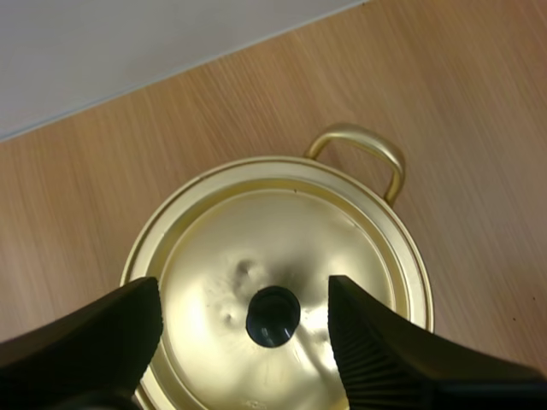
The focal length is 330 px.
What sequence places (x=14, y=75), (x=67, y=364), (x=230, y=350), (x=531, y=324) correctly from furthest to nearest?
1. (x=531, y=324)
2. (x=14, y=75)
3. (x=230, y=350)
4. (x=67, y=364)

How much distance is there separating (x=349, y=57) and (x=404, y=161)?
0.306ft

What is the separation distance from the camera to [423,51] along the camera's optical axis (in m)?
0.260

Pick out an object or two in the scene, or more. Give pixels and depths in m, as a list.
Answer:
- black knob (273, 316): 0.158 m

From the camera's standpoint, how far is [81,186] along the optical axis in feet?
0.870

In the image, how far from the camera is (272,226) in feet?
0.616

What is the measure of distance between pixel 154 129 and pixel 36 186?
10.8cm

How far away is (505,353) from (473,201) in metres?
0.110

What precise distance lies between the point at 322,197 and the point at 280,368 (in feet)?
0.312

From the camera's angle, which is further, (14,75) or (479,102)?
(479,102)

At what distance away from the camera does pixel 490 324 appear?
9.27 inches

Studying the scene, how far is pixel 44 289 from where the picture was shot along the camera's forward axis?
25.9cm

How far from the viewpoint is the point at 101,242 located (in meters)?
0.260

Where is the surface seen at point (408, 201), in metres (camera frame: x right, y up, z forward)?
(0.096, 0.002, 0.249)

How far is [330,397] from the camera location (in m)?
0.174

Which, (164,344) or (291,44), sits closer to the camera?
(164,344)

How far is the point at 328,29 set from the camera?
0.266 metres

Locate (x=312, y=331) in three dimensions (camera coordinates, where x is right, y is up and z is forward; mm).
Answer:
(18, -68, 178)
